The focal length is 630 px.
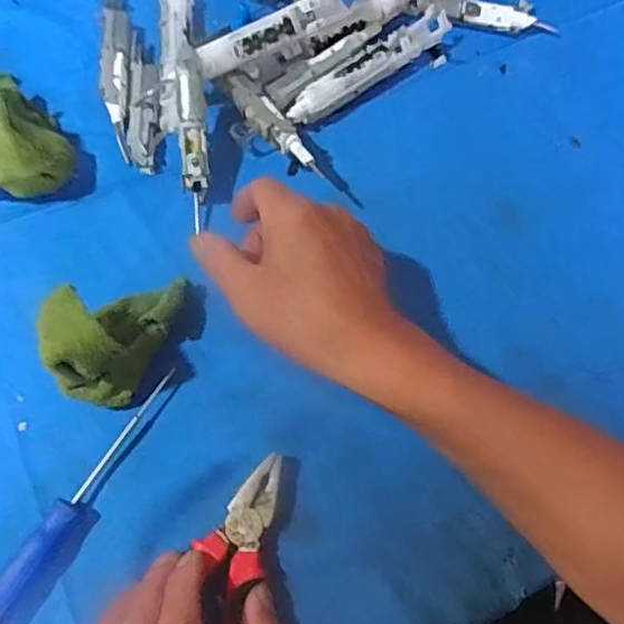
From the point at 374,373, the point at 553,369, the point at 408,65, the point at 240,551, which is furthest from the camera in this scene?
the point at 408,65

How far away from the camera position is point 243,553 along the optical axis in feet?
1.16

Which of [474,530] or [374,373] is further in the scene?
[474,530]

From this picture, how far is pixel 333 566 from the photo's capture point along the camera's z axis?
14.50 inches

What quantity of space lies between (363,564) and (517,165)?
303 mm

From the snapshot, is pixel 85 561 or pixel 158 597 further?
pixel 85 561

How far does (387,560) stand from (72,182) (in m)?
0.33

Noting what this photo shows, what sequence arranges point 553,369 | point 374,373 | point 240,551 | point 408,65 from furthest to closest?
point 408,65, point 553,369, point 240,551, point 374,373

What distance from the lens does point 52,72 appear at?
503 mm

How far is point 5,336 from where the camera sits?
0.42 metres

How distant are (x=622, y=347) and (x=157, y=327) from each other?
30.9cm

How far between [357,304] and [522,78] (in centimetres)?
27.4

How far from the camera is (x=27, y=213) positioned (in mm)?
458

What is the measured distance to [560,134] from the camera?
474mm

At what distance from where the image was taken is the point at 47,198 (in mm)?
459

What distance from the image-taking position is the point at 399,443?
0.39 m

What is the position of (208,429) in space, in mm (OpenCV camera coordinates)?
(-65, 75, 401)

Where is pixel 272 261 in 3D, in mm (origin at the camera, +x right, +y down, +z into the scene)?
(-21, -27, 358)

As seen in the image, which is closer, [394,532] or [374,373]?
[374,373]

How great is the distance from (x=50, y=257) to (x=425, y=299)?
0.837ft

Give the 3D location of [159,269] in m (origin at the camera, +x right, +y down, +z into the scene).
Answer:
(-0.102, -0.028, 0.442)

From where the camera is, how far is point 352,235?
0.36m

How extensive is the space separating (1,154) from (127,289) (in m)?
0.11
